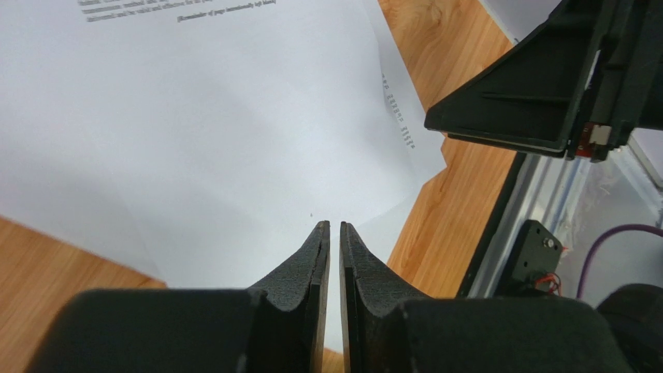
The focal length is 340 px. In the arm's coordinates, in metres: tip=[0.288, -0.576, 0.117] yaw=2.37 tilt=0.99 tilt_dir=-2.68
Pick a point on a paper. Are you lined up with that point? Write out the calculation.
Paper: at (203, 133)
Spot straight below the gripper: (272, 220)
Error right in the picture ≈ -0.047 m
Error up in the picture ≈ 0.057 m
Picture right, in the arm's axes = (cos(yaw), sin(yaw)) = (cos(2.37), sin(2.37)) = (-0.717, 0.697)
Picture up, in the arm's axes = (-sin(yaw), cos(yaw)) = (-0.697, -0.717)
Move = error right * picture right + error up * picture up = -0.047 * (-0.717, 0.697) + 0.057 * (-0.697, -0.717) = (-0.006, -0.074) m
Goal = tip + move = (0.288, -0.576) + (-0.006, -0.074) = (0.282, -0.650) m
Length of the move = sqrt((-0.006)^2 + (-0.074)^2) = 0.074 m
Lined up (within 0.02 m)? 0.074 >= 0.02, so no
